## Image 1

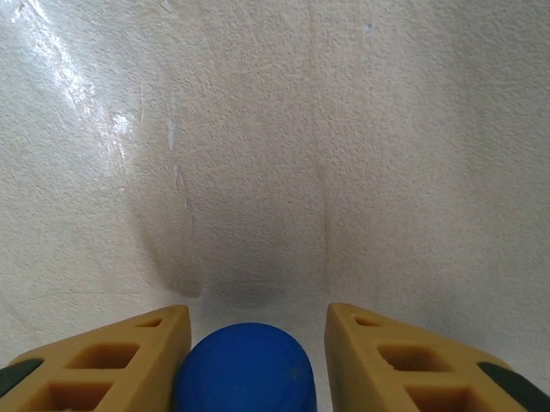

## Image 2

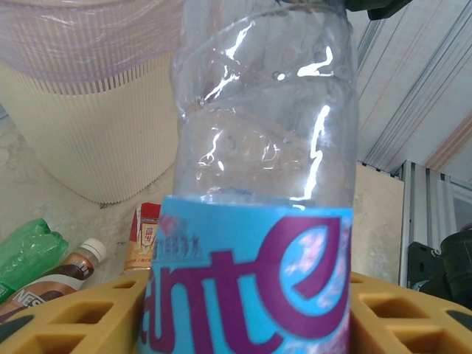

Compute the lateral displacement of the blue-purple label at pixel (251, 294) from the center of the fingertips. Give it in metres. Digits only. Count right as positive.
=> 0.003
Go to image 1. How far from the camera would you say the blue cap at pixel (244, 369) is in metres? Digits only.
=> 0.075
